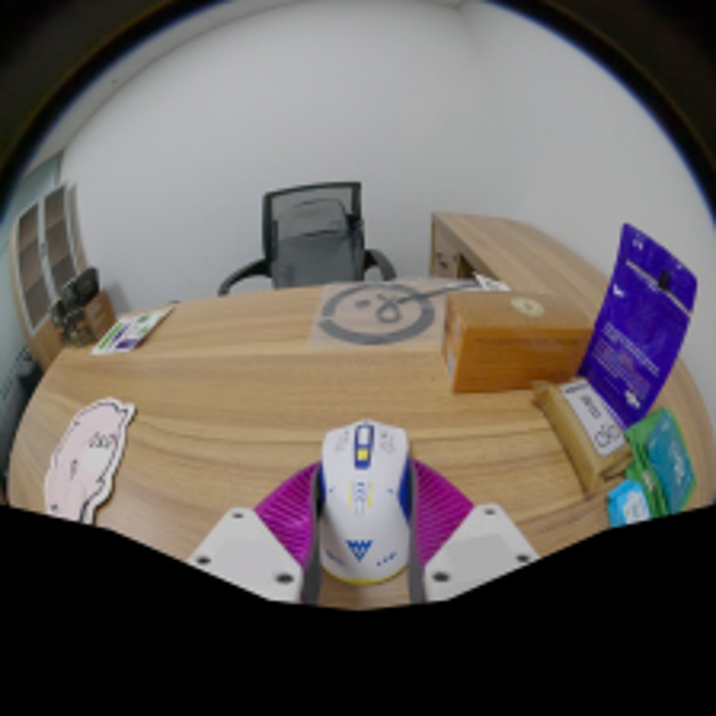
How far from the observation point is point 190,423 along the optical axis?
244 mm

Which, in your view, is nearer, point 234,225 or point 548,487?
point 548,487

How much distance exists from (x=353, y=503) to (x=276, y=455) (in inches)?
4.54

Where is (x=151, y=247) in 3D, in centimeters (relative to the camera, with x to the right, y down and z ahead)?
(-147.2, -78.0, 145.6)

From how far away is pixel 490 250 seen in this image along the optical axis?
1.956ft

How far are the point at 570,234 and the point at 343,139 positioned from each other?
1152 millimetres

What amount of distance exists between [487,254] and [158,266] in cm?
204.5

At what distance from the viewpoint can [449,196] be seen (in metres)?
1.26

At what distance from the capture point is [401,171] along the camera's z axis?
47.34 inches

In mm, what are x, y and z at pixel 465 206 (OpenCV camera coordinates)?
(579, -821, 1280)

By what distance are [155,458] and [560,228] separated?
126.3 cm

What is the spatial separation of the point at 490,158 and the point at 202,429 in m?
1.65

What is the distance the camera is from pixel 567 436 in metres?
0.18

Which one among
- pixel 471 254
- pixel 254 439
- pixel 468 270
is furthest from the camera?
pixel 468 270

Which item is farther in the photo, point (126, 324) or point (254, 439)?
point (126, 324)

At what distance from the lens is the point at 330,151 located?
3.793 ft

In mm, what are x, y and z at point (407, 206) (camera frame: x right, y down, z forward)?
(261, -805, 1322)

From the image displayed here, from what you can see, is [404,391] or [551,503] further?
[404,391]

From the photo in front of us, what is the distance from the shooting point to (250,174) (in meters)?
1.23

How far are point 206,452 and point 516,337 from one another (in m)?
0.29

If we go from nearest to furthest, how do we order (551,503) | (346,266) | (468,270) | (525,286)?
(551,503), (525,286), (468,270), (346,266)

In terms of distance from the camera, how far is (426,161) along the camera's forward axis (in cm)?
115.3

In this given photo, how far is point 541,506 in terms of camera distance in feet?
0.50
